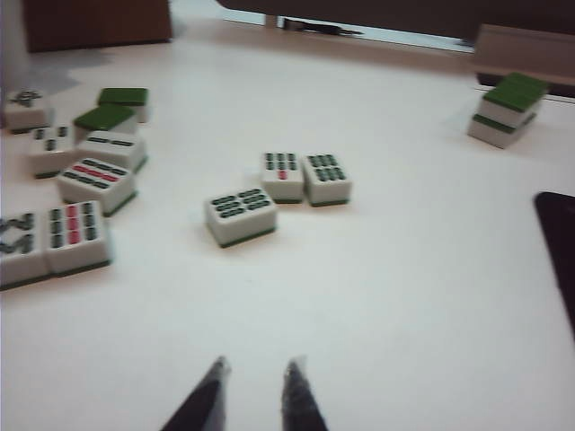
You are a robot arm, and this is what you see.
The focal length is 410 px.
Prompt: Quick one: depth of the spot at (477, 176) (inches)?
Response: 14.7

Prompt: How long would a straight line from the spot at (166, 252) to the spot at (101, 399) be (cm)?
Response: 9.9

